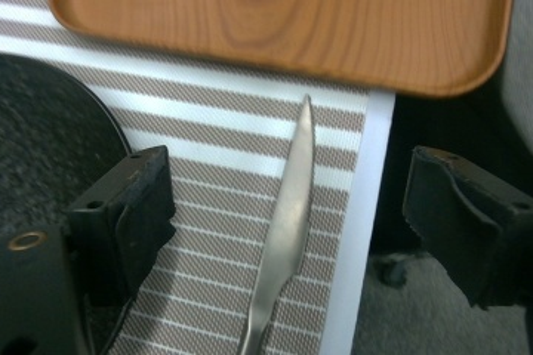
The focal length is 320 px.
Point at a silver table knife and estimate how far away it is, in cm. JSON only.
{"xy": [286, 222], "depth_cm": 17.3}
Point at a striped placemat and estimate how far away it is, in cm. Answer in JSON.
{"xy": [205, 148], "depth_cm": 18.7}
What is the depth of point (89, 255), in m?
0.072
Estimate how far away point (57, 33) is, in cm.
20.8
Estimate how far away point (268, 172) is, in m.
0.182
